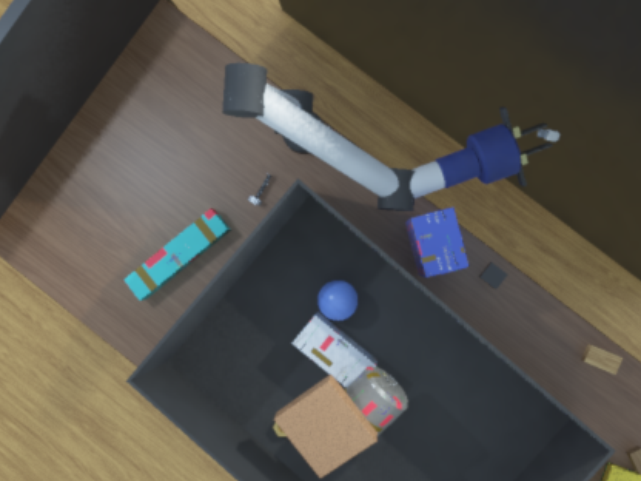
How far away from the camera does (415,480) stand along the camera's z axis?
1322mm

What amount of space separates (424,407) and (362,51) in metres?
0.927

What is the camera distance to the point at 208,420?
1.243m

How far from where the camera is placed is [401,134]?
2067 mm

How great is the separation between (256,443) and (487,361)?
1.395 ft

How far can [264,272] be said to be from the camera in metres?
1.346

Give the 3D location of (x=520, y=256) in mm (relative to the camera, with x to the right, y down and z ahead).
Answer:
(527, 44, 2041)

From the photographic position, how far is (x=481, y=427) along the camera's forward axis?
4.321ft

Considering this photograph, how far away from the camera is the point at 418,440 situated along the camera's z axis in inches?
52.11

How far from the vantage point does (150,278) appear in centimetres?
132.1

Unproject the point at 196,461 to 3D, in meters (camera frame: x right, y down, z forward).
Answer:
(-0.343, 0.613, 2.085)

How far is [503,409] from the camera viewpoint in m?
1.315
